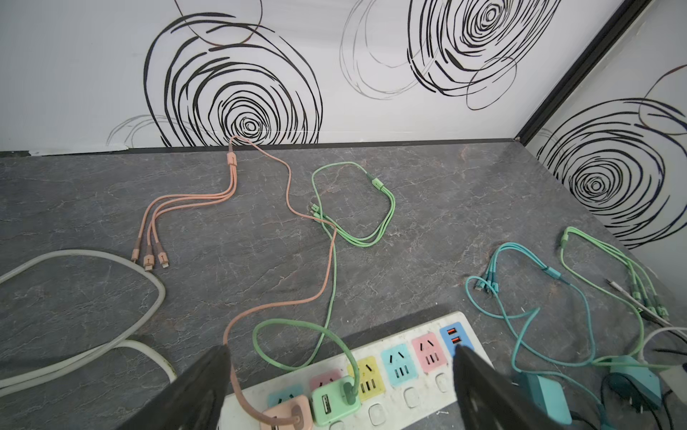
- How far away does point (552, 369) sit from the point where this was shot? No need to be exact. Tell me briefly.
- The estimated depth of point (552, 369) from the camera is 327 mm.
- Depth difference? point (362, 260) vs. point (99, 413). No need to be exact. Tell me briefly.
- The depth of point (362, 260) exceeds that of point (99, 413) by 145 mm.
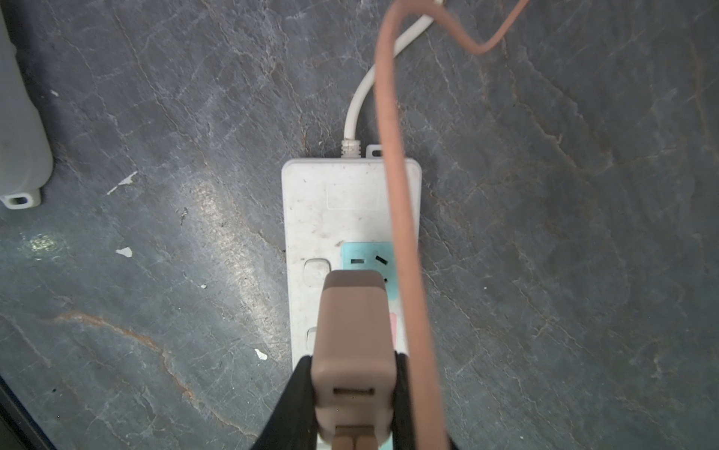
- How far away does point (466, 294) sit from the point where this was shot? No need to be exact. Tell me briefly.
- The estimated depth of point (466, 294) from the camera is 187 mm.
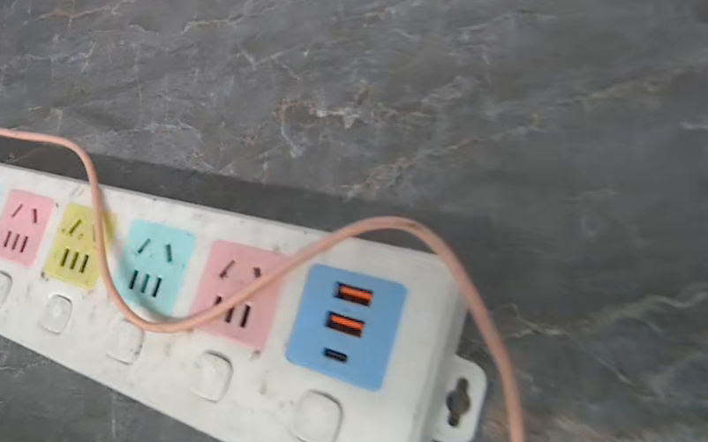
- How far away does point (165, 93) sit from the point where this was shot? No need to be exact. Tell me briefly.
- The estimated depth of point (165, 93) from the camera is 299 mm.
